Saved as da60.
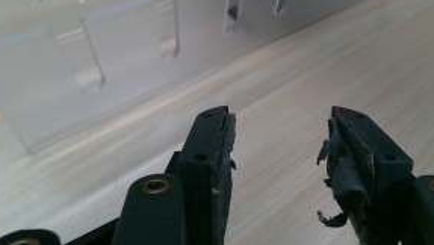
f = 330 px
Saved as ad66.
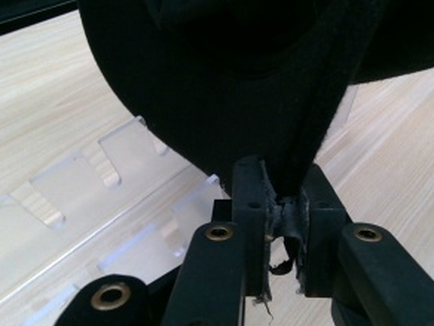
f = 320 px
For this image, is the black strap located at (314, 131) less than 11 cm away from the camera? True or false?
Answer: true
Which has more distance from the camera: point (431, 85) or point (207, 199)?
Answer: point (431, 85)
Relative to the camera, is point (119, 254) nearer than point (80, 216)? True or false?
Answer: true
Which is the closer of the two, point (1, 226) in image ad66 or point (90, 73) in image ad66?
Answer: point (1, 226) in image ad66
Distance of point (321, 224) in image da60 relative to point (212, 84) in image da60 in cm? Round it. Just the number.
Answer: 10
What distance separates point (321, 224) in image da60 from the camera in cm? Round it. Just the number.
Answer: 16
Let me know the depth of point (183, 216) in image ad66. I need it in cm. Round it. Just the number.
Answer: 16
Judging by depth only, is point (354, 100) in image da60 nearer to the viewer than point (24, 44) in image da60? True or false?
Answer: false
